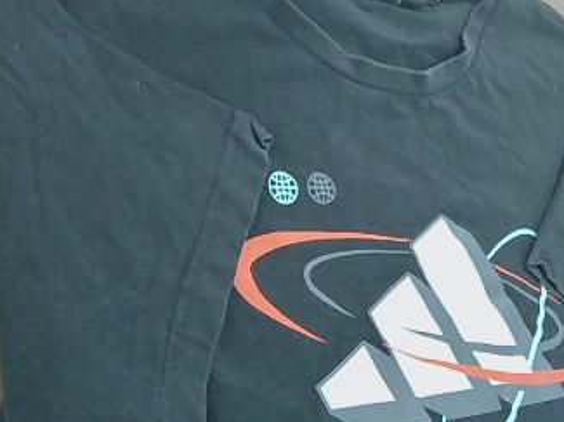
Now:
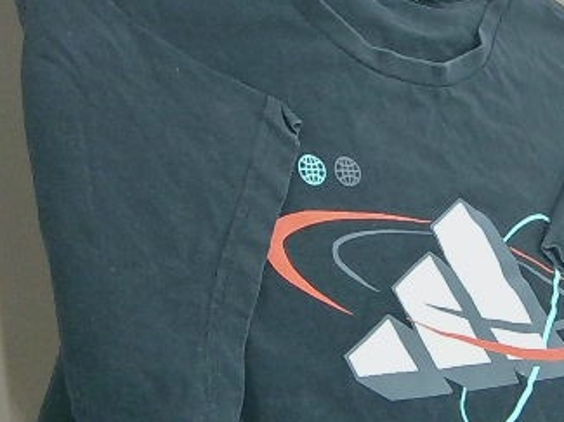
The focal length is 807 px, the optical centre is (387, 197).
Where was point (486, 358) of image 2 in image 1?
[468, 384]
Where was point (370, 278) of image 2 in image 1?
[344, 303]
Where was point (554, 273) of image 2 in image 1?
[540, 291]
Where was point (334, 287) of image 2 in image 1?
[305, 313]
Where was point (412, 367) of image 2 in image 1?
[388, 397]
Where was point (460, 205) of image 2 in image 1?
[442, 222]
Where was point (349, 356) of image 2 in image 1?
[321, 388]
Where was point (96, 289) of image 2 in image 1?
[42, 326]
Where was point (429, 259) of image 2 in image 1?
[408, 280]
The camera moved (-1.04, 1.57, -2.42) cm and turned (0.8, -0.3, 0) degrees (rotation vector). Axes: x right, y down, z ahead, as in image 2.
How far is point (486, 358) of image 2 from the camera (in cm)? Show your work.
Match in image 1: (468, 384)
Lens distortion: small
With the camera's turn undone = (468, 384) rotated by (-0.8, 0.3, 0) degrees = (473, 396)
Shift in y = 396 − 358 = 38 px
Pixels from centre = 396 − 197 = 199 px
Depth = (focal length × move down − pixels from centre × move ahead) ÷ shift = (807 × 1.57 − 199 × (-2.42)) ÷ 38 = (1266.99 − (-481.58)) ÷ 38 = 1748.57 ÷ 38 = 46.0 cm
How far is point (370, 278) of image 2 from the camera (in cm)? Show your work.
Match in image 1: (344, 303)
Lens distortion: small
With the camera's turn undone = (344, 303) rotated by (-0.8, 0.3, 0) degrees = (348, 314)
Shift in y = 314 − 278 = 36 px
Pixels from centre = 314 − 197 = 117 px
Depth = (focal length × move down − pixels from centre × move ahead) ÷ shift = (807 × 1.57 − 117 × (-2.42)) ÷ 36 = (1266.99 − (-283.14)) ÷ 36 = 1550.13 ÷ 36 = 43.1 cm
